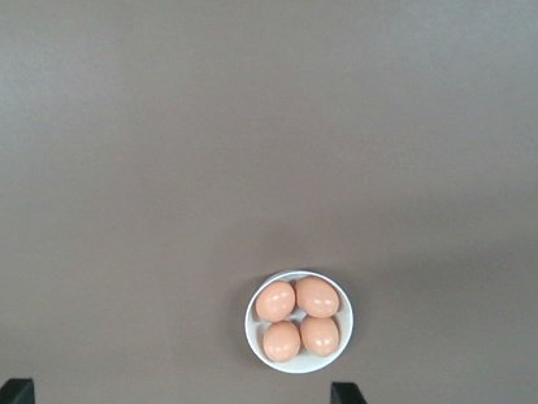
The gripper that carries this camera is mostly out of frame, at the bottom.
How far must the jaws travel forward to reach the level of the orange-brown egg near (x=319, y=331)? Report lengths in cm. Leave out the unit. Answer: 36.8
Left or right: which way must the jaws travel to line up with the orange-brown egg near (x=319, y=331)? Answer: right
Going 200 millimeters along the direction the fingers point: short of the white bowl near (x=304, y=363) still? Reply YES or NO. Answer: YES.
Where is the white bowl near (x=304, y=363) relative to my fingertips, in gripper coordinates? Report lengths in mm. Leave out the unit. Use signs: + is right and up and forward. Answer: 109, -157, 381
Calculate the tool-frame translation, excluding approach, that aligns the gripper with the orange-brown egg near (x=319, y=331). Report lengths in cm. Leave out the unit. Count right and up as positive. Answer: 12.1, -11.6
